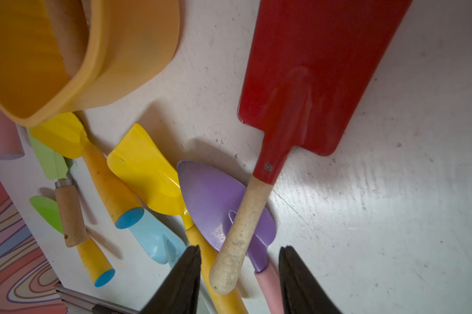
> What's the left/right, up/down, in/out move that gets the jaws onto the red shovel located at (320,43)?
Right 41 mm, up 97 mm and forward 48 mm
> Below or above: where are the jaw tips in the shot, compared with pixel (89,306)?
Above
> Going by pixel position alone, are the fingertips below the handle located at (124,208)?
Yes
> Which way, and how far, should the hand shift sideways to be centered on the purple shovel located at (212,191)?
Left 27 mm
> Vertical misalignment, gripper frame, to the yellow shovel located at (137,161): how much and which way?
Up 8 mm
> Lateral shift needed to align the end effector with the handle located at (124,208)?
Left 109 mm
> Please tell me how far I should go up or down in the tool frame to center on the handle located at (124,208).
Down 23 mm
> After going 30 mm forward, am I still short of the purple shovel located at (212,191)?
Yes
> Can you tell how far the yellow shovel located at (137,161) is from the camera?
Approximately 171 mm
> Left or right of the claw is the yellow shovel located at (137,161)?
Left
